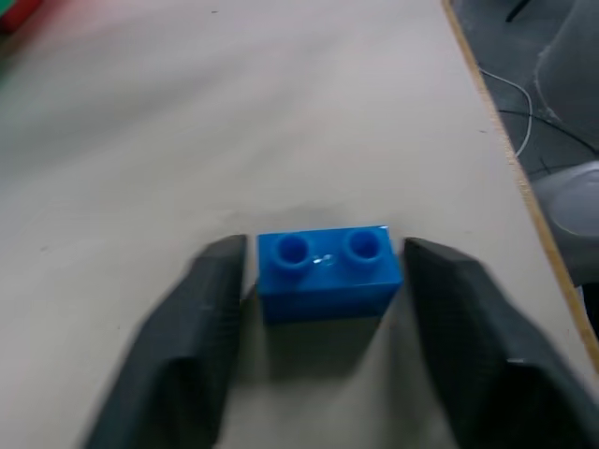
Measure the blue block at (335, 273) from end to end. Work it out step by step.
Real size ≈ 3.3 cm
Opposite edges: (259, 279), (399, 269)
Size in pixels = √((399 − 259)² + (279 − 269)²) = 140 px
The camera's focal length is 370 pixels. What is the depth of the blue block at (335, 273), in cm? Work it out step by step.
Depth = focal length × real size / size in pixels = 370 × 3.3 / 140 = 8.7 cm
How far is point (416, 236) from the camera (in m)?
0.107
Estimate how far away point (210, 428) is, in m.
0.072
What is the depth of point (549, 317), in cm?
9.4
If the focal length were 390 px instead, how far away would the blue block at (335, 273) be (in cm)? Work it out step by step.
Depth = focal length × real size / size in pixels = 390 × 3.3 / 140 = 9.2 cm
